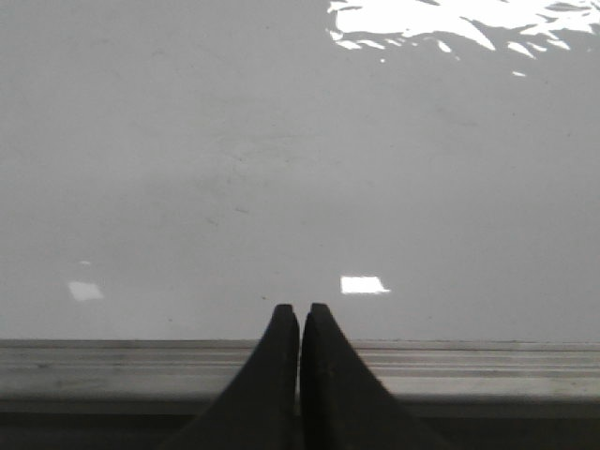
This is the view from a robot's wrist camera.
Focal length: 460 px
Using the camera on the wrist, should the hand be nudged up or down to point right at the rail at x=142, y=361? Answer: down
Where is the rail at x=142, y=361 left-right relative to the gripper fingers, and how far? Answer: left 0.060 m
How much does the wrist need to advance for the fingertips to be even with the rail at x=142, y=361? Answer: 0.050 m
